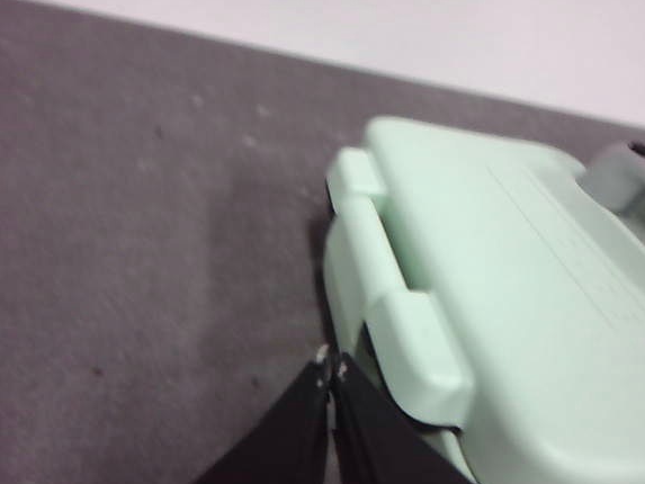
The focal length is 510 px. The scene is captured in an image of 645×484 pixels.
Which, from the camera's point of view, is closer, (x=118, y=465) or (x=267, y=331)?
(x=118, y=465)

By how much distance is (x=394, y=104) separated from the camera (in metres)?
0.625

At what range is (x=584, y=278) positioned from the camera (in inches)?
9.32

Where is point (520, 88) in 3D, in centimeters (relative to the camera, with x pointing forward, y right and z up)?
(76.3, 29.5, 22.9)

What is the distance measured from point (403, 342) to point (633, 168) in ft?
0.614

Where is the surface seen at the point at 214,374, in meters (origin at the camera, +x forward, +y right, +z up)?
(0.254, -0.054, -0.066)

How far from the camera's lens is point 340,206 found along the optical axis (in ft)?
0.921

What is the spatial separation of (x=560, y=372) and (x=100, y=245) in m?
0.253

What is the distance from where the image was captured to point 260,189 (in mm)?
399

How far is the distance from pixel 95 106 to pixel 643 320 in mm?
422

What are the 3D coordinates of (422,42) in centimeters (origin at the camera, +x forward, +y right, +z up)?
(70.0, 13.6, 27.2)

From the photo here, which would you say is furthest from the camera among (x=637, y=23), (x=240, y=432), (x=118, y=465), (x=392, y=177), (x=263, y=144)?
(x=637, y=23)

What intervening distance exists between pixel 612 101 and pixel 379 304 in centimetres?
76.7

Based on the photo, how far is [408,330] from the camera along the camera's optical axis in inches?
7.76

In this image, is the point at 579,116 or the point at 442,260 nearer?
the point at 442,260

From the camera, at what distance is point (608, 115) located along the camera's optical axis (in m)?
0.814

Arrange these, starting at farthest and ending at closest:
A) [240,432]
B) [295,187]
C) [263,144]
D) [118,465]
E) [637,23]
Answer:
1. [637,23]
2. [263,144]
3. [295,187]
4. [240,432]
5. [118,465]

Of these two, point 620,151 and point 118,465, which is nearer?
point 118,465

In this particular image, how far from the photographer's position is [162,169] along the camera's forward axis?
1.273 feet

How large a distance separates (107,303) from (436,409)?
0.182 meters

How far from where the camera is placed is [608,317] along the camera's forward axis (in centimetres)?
21.5

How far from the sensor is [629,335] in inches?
8.24

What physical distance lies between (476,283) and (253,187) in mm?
227
